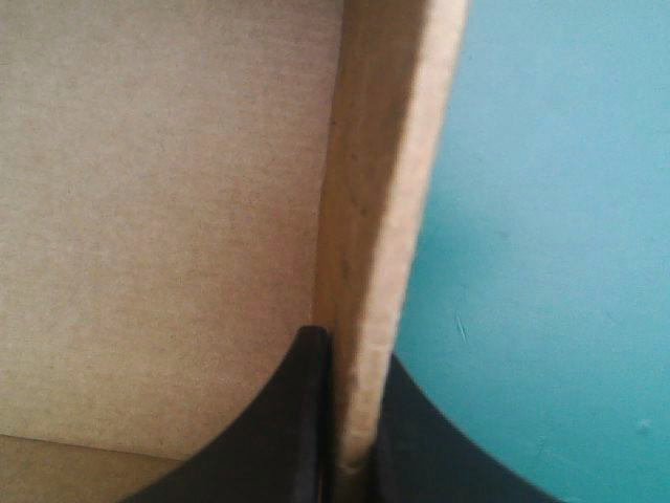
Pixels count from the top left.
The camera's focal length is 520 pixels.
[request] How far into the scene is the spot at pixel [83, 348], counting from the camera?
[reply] 192 millimetres
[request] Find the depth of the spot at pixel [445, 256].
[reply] 189 millimetres
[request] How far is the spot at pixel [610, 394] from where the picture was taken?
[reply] 192 millimetres
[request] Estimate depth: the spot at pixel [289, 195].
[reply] 181 millimetres
